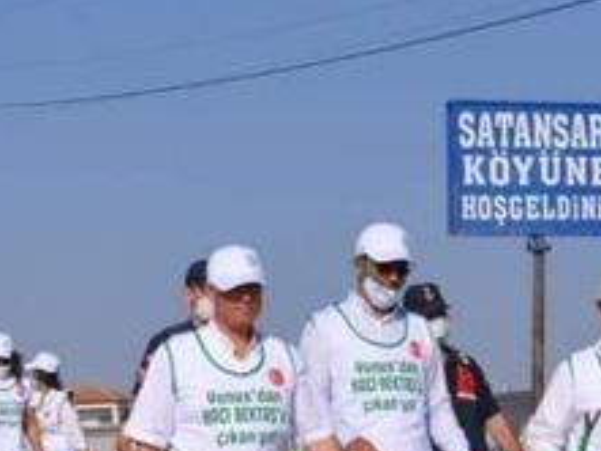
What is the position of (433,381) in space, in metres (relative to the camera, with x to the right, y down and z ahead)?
(0.48, 0.57, 9.59)

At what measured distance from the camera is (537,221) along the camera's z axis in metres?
25.1

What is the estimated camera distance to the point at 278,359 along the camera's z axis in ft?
29.2

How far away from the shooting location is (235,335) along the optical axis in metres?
8.85

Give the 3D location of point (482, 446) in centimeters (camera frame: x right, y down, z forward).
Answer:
(79, 96, 1148)

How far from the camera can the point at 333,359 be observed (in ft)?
30.7

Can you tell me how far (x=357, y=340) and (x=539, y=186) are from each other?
1600 centimetres

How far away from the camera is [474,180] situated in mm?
24993

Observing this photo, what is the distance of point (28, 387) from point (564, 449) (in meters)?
9.56

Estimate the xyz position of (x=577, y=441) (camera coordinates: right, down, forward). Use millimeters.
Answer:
(1002, 781, 9553)

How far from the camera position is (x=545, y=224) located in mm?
25198

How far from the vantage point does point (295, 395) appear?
29.4 ft

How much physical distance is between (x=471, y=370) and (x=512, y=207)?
13.7 metres

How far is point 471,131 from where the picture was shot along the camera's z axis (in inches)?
989

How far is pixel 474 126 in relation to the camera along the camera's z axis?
2515 cm

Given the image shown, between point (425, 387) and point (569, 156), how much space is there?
16.2 meters
